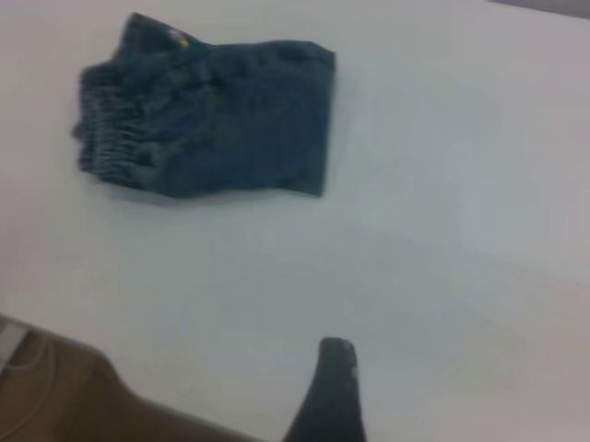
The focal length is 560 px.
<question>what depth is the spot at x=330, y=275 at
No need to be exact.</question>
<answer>The depth is 49 centimeters.</answer>
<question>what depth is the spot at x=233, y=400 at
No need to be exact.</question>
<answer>The depth is 44 centimeters.</answer>
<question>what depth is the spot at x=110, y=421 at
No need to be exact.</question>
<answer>The depth is 129 centimeters.</answer>
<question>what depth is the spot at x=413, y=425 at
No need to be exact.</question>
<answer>The depth is 42 centimeters.</answer>
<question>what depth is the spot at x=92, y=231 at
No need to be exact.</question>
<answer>The depth is 53 centimeters.</answer>
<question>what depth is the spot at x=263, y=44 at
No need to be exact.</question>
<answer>The depth is 61 centimeters.</answer>
